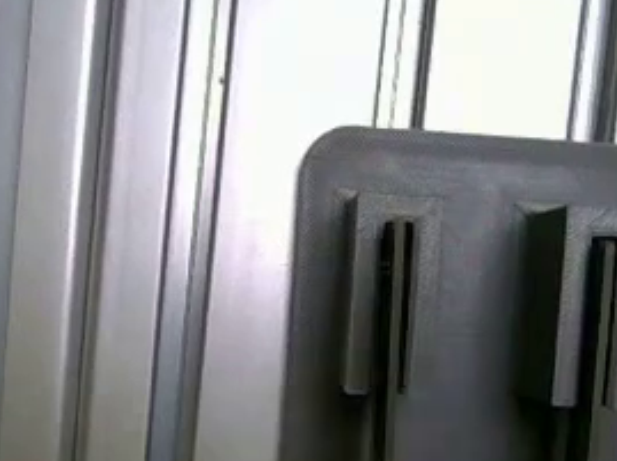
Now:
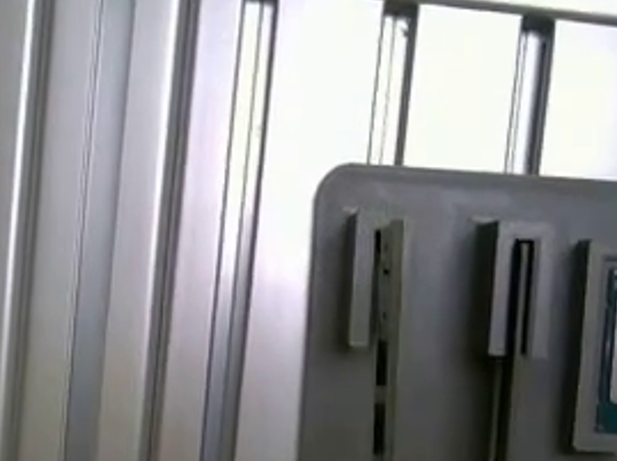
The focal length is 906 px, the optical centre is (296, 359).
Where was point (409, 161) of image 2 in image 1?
[432, 124]
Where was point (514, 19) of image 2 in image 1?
out of view
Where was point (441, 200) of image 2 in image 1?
[477, 178]
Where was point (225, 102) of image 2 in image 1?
[173, 38]
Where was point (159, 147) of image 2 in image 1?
[78, 102]
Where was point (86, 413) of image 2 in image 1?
out of view
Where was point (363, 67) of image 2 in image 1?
out of view
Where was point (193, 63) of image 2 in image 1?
out of view
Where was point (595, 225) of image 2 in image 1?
out of view
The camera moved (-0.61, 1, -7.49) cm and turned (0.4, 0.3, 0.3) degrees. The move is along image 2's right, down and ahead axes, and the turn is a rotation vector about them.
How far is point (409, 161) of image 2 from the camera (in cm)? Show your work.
Match in image 1: (432, 124)
Lens distortion: small
With the camera's turn undone = (432, 124) rotated by (-0.4, -0.3, -0.3) degrees = (426, 130)
Shift in y = 130 − 161 = -31 px
Pixels from centre = 130 − 359 = -229 px
Depth = (focal length × move down − pixels from centre × move ahead) / shift = (906 × 1 − (-229) × (-7.49)) / (-31) = (906 − 1715.21) / (-31) = -809.21 / (-31) = 26.1 cm
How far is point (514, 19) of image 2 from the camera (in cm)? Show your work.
Match in image 1: out of view, so can't triangulate
Depth ≈ 25.7 cm
